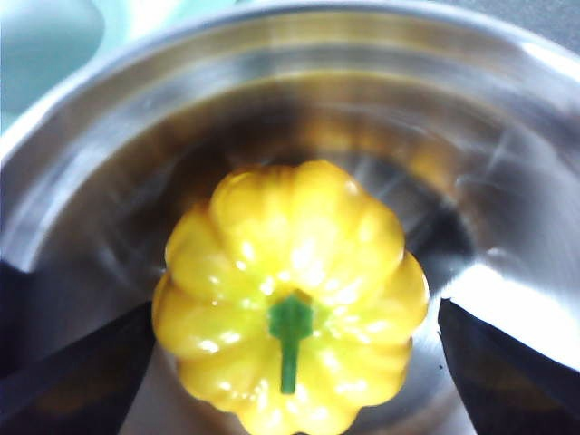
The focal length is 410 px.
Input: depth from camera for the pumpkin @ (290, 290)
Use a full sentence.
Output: As far as I can tell, the pumpkin @ (290, 290) is 9.8 centimeters from the camera.
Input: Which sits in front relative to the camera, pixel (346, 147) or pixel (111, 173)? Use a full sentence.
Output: Out of pixel (346, 147) and pixel (111, 173), closest to the camera is pixel (111, 173).
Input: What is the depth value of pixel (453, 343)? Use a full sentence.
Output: From the viewpoint of this photo, pixel (453, 343) is 11.0 centimeters away.
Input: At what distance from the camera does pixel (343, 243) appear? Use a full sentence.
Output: The distance between the lens and pixel (343, 243) is 9.8 centimeters.
